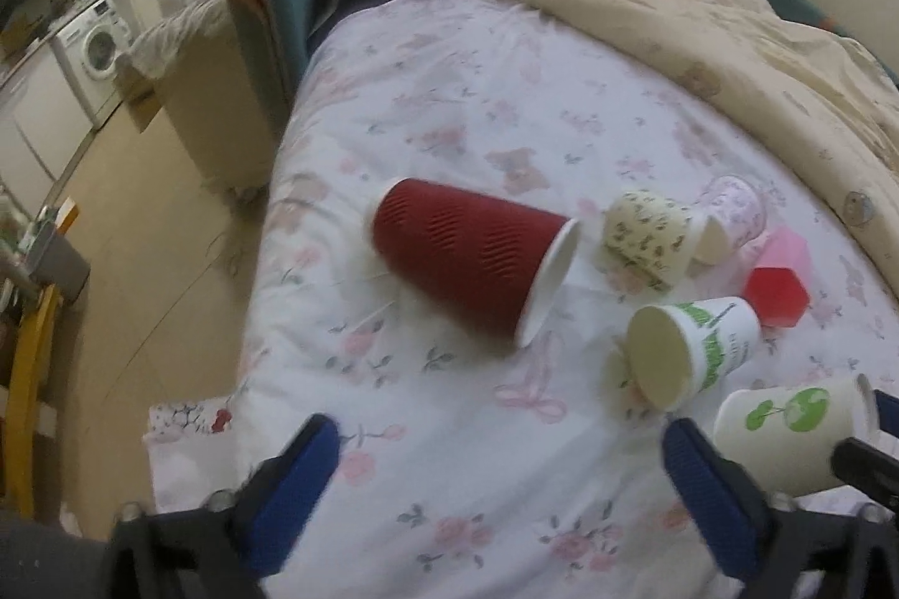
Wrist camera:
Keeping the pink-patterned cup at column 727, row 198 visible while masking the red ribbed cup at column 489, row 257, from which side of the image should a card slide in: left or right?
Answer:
left
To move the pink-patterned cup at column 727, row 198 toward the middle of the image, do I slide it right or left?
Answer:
left
